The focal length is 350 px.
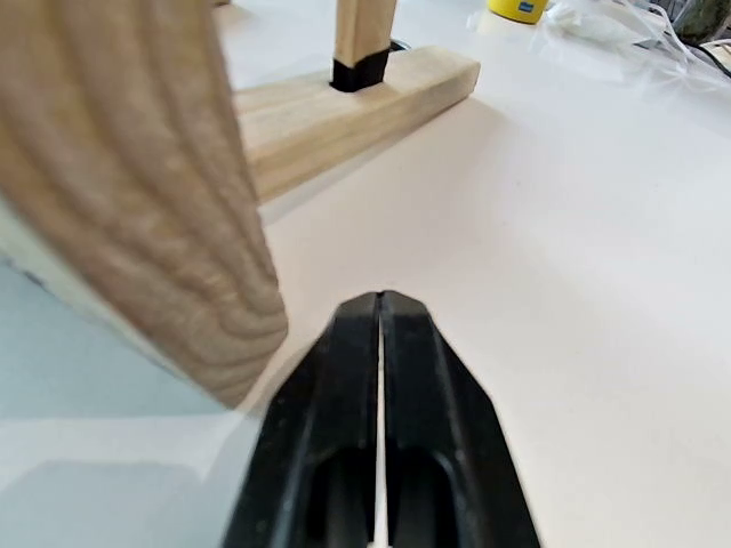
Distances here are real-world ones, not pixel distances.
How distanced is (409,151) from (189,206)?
146 millimetres

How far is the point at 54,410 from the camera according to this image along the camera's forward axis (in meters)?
0.083

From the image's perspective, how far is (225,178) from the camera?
6.5cm

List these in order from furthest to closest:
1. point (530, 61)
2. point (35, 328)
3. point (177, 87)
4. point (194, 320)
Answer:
point (530, 61) > point (35, 328) > point (194, 320) > point (177, 87)

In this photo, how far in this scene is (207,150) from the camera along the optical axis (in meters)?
0.060

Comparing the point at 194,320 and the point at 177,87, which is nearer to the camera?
the point at 177,87

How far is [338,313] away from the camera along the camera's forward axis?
8.7 cm

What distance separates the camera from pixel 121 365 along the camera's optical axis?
9.3 centimetres

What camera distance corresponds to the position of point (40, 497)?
0.231 feet

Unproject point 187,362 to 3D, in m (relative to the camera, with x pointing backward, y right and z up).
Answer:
(-0.076, -0.040, -0.016)

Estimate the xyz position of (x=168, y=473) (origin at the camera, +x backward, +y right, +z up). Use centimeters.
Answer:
(-7.8, -4.6, -4.1)

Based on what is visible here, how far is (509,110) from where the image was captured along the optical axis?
0.785ft

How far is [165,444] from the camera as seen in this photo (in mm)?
82

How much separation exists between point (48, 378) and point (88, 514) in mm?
38

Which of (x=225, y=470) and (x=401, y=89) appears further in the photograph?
(x=401, y=89)

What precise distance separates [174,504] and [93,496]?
0.054 ft

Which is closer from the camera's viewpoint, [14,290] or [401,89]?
[14,290]

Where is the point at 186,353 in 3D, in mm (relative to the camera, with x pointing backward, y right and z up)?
(-75, -40, -14)

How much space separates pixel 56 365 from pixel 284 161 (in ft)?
0.322

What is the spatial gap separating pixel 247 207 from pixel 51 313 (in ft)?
0.242

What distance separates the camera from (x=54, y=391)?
0.086 metres

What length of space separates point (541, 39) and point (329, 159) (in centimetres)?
36.0

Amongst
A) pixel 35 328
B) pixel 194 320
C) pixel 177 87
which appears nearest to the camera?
pixel 177 87
